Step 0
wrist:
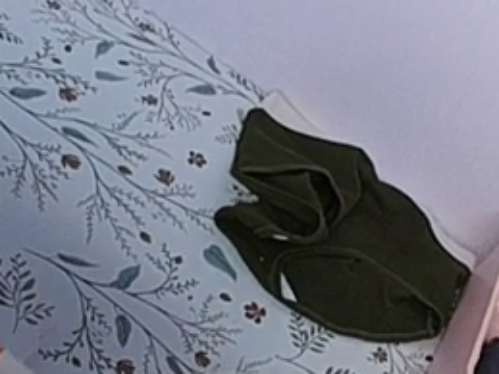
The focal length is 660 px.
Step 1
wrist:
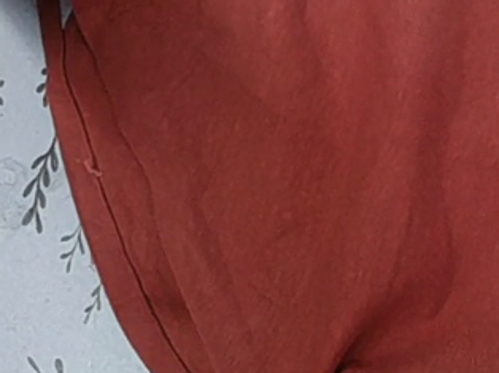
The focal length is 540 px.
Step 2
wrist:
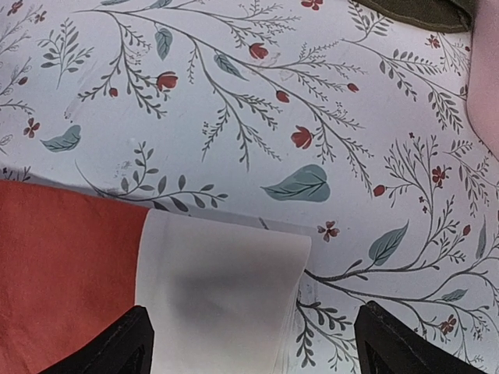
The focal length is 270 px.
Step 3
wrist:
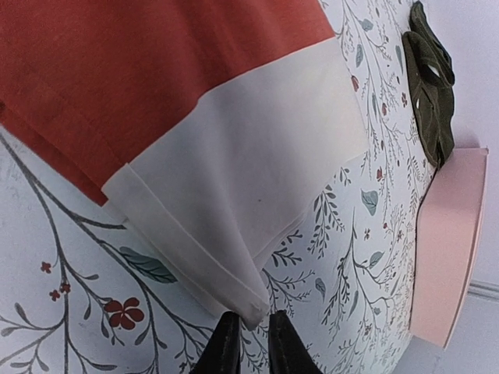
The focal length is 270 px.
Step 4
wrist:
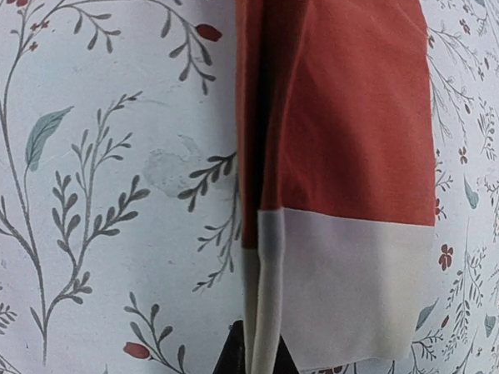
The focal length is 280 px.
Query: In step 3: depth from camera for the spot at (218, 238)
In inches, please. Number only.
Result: 3.9
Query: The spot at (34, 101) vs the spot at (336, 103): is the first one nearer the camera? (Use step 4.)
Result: Yes
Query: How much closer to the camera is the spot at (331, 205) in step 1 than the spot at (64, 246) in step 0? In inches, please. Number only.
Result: 11.3
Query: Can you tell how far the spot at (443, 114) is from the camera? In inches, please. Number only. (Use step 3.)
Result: 12.9
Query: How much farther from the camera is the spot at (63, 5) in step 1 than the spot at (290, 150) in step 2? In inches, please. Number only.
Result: 1.3
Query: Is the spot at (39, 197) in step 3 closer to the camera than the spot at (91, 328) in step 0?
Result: Yes
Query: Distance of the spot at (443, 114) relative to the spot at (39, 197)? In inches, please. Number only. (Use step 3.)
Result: 18.2
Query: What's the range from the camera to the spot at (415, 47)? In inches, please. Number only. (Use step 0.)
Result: 21.8
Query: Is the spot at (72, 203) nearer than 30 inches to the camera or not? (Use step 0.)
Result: Yes
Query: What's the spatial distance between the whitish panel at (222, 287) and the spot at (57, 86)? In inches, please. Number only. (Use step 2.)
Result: 5.8
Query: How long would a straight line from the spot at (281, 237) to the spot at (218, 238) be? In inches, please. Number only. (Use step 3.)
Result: 1.6
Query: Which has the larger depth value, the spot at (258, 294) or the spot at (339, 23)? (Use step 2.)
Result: spot at (339, 23)
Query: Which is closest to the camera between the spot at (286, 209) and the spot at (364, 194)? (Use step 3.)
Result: spot at (286, 209)
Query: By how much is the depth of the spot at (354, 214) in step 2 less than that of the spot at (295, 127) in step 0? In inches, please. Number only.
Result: 19.0
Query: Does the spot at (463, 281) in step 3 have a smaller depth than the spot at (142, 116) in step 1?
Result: No
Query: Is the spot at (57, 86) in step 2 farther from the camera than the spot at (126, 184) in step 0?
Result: No
